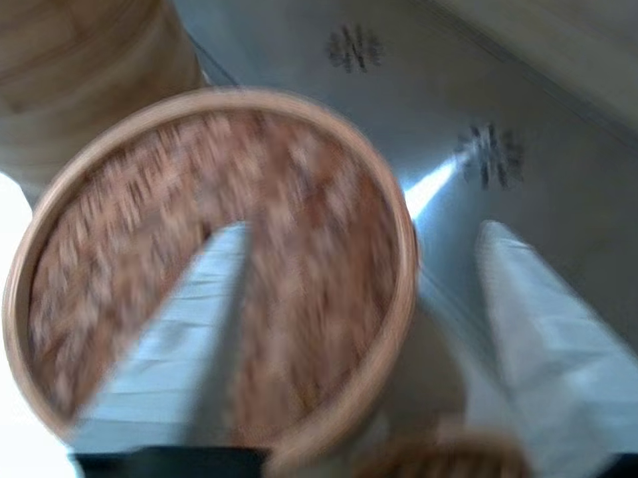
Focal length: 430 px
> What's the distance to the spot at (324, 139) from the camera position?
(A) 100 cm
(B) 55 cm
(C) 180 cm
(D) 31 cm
D
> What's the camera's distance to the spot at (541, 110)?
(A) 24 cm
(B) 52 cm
B
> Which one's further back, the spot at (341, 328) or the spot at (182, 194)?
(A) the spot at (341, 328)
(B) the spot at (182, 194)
B
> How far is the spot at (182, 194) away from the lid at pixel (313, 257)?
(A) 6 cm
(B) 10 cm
B
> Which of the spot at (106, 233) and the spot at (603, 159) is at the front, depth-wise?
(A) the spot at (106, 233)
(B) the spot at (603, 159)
A
